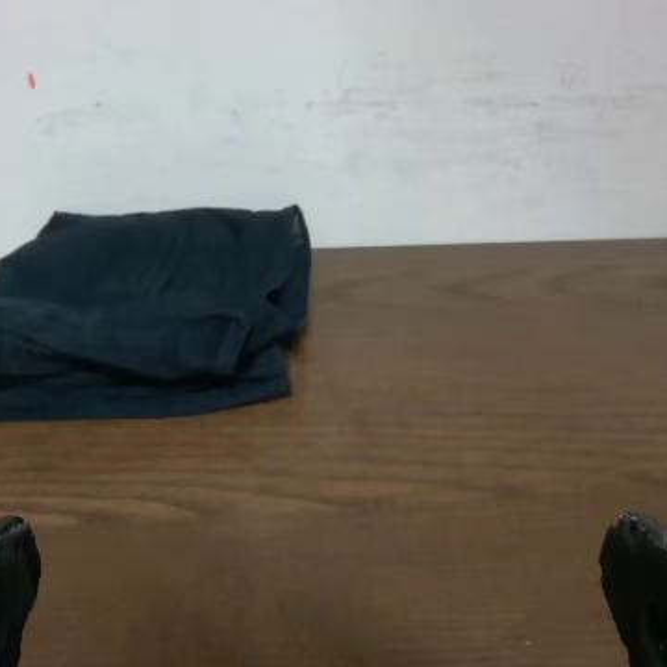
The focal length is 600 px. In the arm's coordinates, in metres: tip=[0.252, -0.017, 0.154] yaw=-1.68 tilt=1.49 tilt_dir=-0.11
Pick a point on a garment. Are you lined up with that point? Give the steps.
Garment: at (136, 317)
Going straight down, the gripper lands: below the image
Offset right in the image ≈ -0.124 m
Offset up in the image ≈ 0.291 m
Image right, in the arm's axes = (cos(yaw), sin(yaw)) = (cos(-1.68), sin(-1.68)) = (-0.109, -0.994)
Image up, in the arm's axes = (-sin(yaw), cos(yaw)) = (0.994, -0.109)
Move = offset right * image right + offset up * image up = -0.124 * (-0.109, -0.994) + 0.291 * (0.994, -0.109) = (0.303, 0.092) m
New position = tip + move = (0.252, -0.017) + (0.303, 0.092) = (0.555, 0.075) m
Length of the move = sqrt(0.303^2 + 0.092^2) = 0.317 m
Lined up (within 0.02 m)? 0.317 >= 0.02, so no
